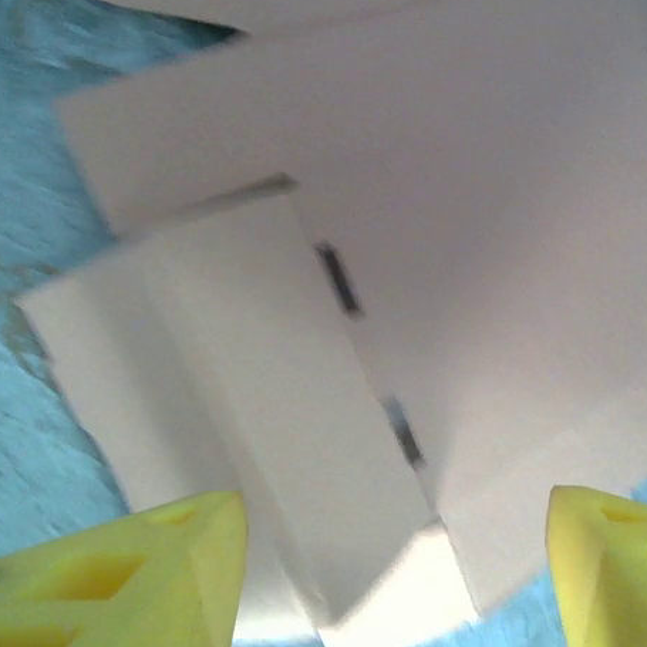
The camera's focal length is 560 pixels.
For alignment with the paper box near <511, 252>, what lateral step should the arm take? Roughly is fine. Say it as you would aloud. thirty-five millimetres right
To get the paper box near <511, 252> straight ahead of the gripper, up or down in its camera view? up
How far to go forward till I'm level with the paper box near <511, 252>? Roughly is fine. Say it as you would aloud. ninety-two millimetres
